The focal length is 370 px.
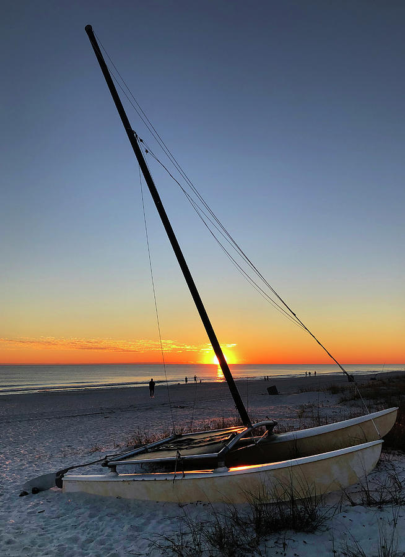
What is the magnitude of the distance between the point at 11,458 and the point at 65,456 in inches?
61.6

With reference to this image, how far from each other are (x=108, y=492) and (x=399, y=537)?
4.65 metres

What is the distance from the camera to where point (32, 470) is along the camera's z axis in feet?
29.2

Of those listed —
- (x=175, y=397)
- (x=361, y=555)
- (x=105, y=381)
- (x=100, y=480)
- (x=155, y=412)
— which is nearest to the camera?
(x=361, y=555)

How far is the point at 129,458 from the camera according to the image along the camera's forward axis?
6895 millimetres

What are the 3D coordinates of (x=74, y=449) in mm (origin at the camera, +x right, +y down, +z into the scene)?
(-3848, 5152, 11055)

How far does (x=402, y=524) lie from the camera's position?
441cm

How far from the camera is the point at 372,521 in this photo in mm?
4621

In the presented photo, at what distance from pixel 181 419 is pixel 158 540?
1211 centimetres

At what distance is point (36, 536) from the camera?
17.4ft

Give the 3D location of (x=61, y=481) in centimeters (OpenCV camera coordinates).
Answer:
(-276, 398, 719)

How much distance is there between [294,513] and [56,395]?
37267 mm

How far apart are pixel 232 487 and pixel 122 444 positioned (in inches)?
277

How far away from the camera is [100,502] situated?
21.2 feet

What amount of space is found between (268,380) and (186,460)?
193 ft

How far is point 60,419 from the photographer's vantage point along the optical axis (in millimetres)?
18562

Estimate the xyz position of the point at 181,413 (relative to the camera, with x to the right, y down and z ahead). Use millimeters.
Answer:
(-1084, 7067, 19188)

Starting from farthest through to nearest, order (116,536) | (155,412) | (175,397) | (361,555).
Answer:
(175,397) > (155,412) > (116,536) > (361,555)

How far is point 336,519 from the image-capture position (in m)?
4.74

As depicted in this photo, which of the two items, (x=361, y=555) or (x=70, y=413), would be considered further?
(x=70, y=413)

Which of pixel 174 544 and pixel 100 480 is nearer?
pixel 174 544

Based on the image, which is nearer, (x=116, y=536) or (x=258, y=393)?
(x=116, y=536)

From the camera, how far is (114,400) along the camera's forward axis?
31141 millimetres
